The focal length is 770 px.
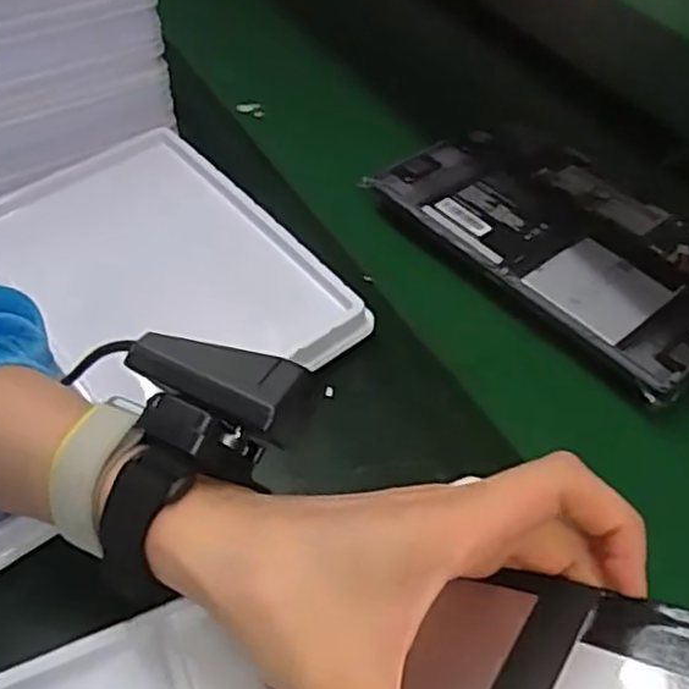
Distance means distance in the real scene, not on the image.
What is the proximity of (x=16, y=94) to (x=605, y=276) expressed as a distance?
40.5 centimetres

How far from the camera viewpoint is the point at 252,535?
26.1cm

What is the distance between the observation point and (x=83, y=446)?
11.64 inches

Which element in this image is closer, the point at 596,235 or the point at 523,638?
the point at 523,638

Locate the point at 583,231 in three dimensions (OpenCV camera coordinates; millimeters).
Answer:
(166, -78, 526)

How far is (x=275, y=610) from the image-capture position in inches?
9.56

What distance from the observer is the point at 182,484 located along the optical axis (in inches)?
10.78

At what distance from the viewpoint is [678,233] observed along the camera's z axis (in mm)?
531

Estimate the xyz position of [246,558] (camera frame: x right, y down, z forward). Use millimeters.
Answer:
(-32, 69, 253)

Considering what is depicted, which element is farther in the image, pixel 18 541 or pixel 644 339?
pixel 644 339

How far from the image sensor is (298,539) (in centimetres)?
25.3

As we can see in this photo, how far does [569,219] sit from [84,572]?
1.242 ft

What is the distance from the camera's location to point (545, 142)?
59.4 cm

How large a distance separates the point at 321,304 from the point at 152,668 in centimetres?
22.3

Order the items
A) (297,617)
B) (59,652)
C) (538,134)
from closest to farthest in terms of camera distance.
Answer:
1. (297,617)
2. (59,652)
3. (538,134)

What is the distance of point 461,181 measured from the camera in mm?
559

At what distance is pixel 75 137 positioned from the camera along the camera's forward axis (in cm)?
53.4

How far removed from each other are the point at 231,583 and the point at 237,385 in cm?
6.9

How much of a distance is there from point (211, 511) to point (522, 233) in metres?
0.332

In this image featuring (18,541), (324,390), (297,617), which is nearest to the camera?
(297,617)

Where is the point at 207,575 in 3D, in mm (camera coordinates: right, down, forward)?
(-45, 75, 257)

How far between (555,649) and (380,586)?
60 millimetres

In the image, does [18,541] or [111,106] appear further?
[111,106]
